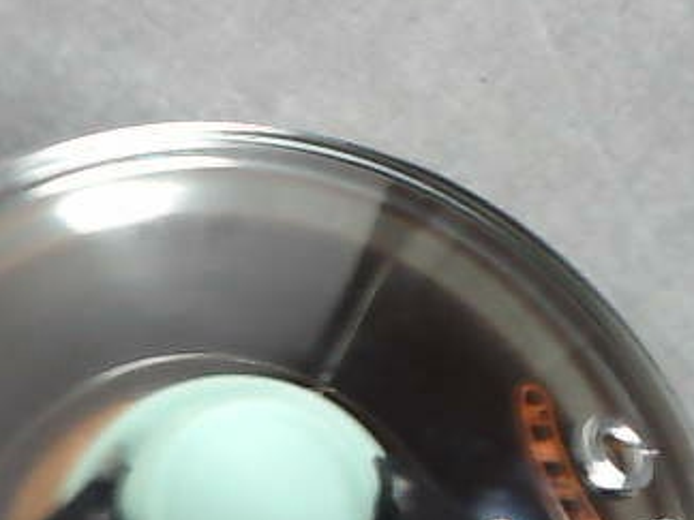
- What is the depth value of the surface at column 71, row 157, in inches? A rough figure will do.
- From where the picture was taken, the surface at column 71, row 157 is about 7 inches away.
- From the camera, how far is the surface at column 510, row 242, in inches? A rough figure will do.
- The z-distance from the camera to the surface at column 510, row 242 is 7 inches.
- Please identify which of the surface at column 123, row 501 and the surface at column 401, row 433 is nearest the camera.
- Checking the surface at column 123, row 501 against the surface at column 401, row 433, the one with less depth is the surface at column 123, row 501.
